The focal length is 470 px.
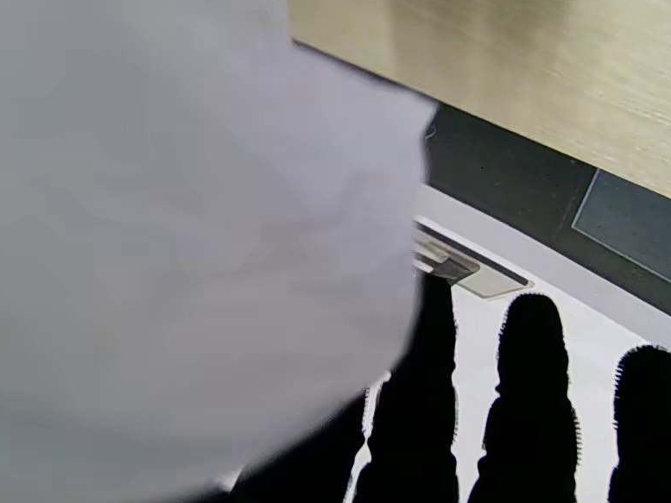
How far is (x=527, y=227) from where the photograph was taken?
0.972ft

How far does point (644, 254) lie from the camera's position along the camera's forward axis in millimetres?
290

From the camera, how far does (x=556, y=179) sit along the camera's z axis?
1.002 ft

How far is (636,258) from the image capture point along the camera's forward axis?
29.0 cm

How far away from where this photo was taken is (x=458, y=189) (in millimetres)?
304
